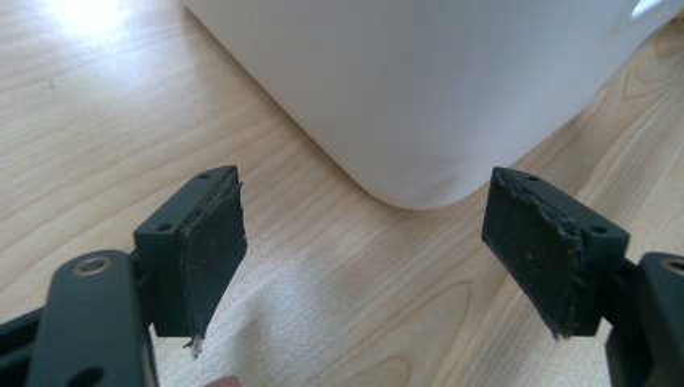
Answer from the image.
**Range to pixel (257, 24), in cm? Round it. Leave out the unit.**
15

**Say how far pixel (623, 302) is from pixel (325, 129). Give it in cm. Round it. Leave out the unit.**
11

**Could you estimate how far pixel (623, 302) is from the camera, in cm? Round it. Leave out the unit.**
7

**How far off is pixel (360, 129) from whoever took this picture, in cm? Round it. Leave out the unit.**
13

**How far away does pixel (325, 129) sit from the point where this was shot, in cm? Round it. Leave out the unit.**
15

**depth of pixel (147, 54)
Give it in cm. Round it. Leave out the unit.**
20

